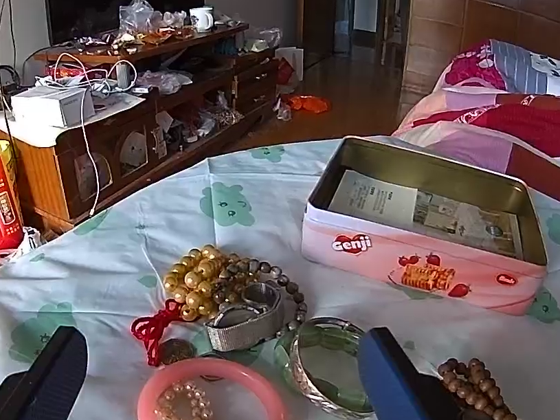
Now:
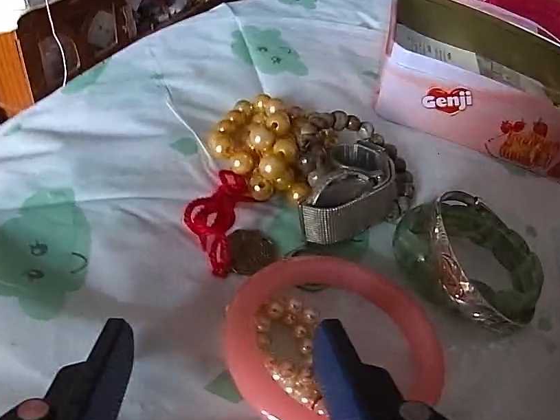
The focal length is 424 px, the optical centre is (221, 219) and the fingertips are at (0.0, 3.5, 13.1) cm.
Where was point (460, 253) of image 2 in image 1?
[325, 362]
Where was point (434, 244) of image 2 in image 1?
[292, 356]
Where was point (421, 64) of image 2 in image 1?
[330, 219]
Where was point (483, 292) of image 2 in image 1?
[325, 391]
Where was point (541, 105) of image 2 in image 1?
[434, 240]
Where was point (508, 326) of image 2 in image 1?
[349, 414]
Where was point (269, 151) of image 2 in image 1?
[194, 289]
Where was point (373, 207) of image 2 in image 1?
[258, 329]
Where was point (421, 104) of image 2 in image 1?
[332, 248]
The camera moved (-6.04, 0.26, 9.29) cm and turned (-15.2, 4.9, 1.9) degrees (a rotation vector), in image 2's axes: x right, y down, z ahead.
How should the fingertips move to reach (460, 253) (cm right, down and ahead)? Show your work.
Match in image 1: (325, 362)
Lens distortion: too large to triangulate
Estimated depth: about 17.0 cm
Right of the camera: about 10.9 cm
Down from the camera: about 1.5 cm
From the fingertips = (right, down, depth) - fingertips = (10.9, 1.5, 17.0) - (0.0, 3.5, 13.1) = (10.9, -2.0, 3.9) cm
Is that point where the fingertips would close? no
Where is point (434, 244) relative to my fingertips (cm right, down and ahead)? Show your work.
Match in image 1: (292, 356)
Lens distortion: too large to triangulate
Estimated depth: about 14.7 cm
Right of the camera: about 8.1 cm
Down from the camera: about 0.9 cm
From the fingertips = (right, down, depth) - fingertips = (8.1, 0.9, 14.7) - (0.0, 3.5, 13.1) = (8.1, -2.6, 1.6) cm
Is that point where the fingertips would close? no
